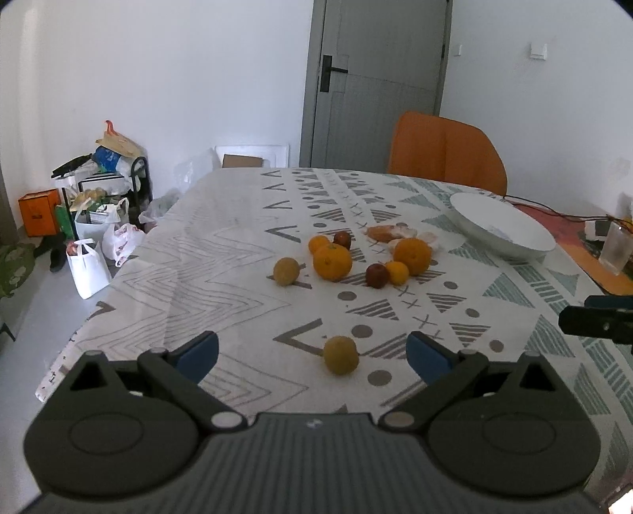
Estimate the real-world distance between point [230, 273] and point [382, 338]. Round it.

17 cm

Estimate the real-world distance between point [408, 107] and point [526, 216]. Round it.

152 cm

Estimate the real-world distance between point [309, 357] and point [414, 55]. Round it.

197 cm

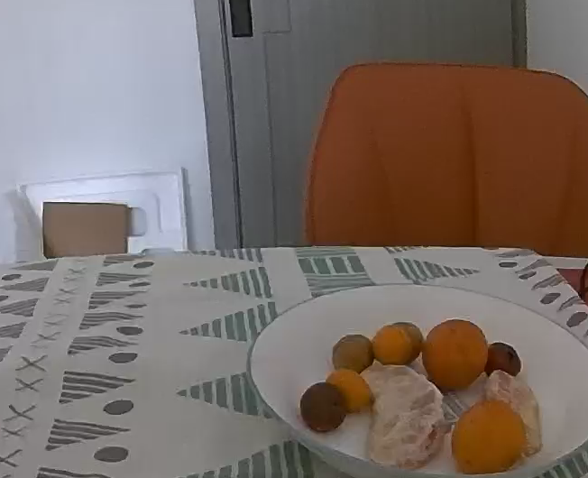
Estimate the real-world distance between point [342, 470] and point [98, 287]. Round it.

33 cm

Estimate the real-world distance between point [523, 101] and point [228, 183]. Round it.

108 cm

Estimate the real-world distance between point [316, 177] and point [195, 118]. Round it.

106 cm

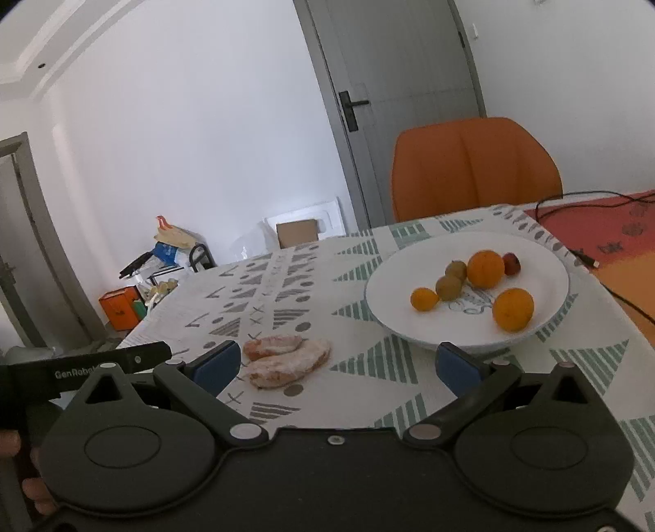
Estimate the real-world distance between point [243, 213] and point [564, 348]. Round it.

188 cm

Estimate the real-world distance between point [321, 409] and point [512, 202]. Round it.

75 cm

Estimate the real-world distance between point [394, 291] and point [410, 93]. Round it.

155 cm

